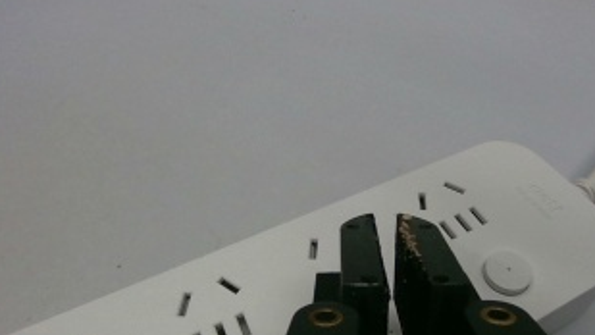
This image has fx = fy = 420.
* **required jaw opening for the round white switch button at (507, 268):** 1.4 centimeters
* **the round white switch button at (507, 268) depth value:** 12.6 centimeters
